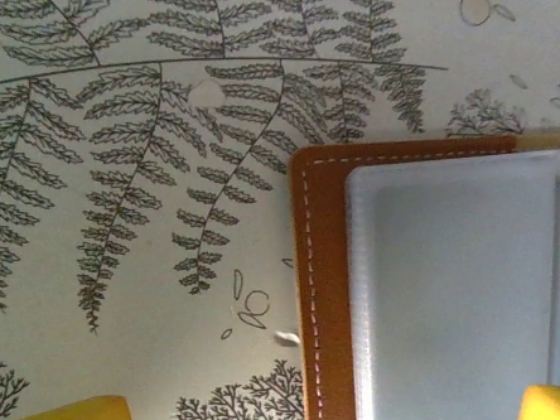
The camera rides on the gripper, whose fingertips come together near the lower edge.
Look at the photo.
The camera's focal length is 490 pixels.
Operator: what in-plane offset gets the end effector aligned with the brown leather cover @ (320, 168) in the wrist cam view
[A] left 0.1 cm, up 3.9 cm
[B] left 0.1 cm, down 3.9 cm
Robot: [A]
Operator: With 2 cm more along my pointing direction, would I still be short of the brown leather cover @ (320, 168)?
[A] Yes
[B] No
Robot: [A]
